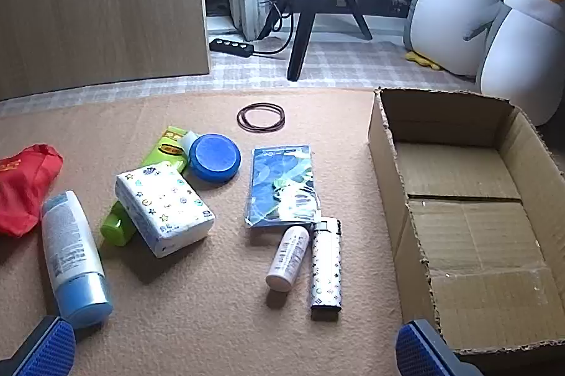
Where would you grab the empty cardboard box located at <487, 226>, its right or left side, to pull it in toward the middle of the image? Answer: left
Turn this photo 90° to the right: does the patterned lighter located at <326, 270> end up below or above the blue cap located at <84, 300>? Answer: below
If the tissue pack located at <164, 211> is pushed straight away from the blue packet located at <285, 186>, which way does the tissue pack located at <164, 211> slide in the image, right or left? Answer: left
Does the right half of the photo contain more or less of the tissue pack located at <164, 211> than the left half? Answer: less
If the patterned lighter located at <326, 270> were exchanged with the blue cap located at <84, 300>, would the patterned lighter located at <326, 270> have to travel leftward in the camera's view? Answer: yes
If the red pouch located at <9, 195> were pushed a little toward the left edge of the frame, would it get farther from the centre? Answer: yes
